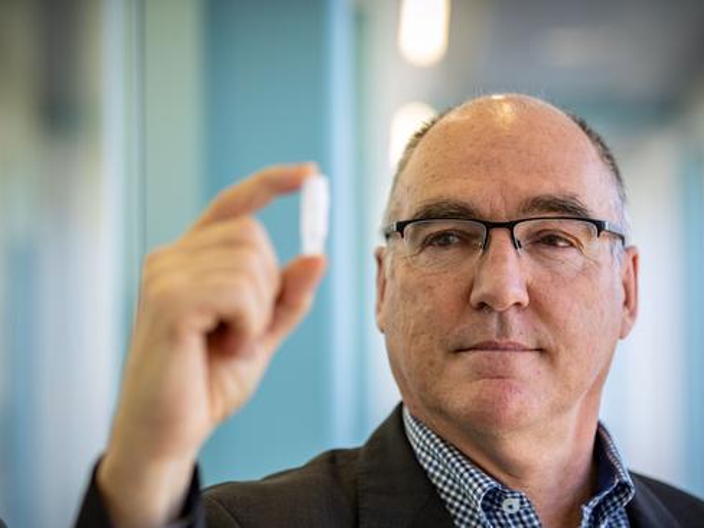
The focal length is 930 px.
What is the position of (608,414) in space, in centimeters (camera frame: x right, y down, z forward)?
(237, 139, 852)

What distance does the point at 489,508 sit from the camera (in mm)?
1502

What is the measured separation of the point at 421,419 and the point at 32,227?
4.93 feet

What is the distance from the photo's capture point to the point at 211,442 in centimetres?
298

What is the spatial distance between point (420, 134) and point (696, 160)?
591 centimetres

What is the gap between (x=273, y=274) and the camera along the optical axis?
974 mm

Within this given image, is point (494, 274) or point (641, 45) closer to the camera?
point (494, 274)

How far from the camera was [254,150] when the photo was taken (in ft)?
9.96

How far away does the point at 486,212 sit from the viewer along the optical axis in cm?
156

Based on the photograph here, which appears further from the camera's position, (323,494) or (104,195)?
(104,195)

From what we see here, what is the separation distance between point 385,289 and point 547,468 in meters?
0.43

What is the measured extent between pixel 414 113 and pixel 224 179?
377cm

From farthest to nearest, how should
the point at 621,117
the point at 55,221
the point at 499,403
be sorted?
the point at 621,117 > the point at 55,221 > the point at 499,403

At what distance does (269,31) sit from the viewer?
3067 millimetres

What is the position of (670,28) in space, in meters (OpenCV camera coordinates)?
(1.90, -1.41, 5.50)

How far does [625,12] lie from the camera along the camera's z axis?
208 inches

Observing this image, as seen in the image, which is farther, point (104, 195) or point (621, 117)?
point (621, 117)

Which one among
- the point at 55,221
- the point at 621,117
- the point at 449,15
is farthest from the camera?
the point at 621,117

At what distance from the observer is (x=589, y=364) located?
1.55 m

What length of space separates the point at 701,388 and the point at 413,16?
369cm

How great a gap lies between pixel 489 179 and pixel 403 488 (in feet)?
1.75

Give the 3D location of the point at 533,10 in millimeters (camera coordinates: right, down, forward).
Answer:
(1035, -1447, 5285)

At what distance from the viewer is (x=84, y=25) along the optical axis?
2.92 meters
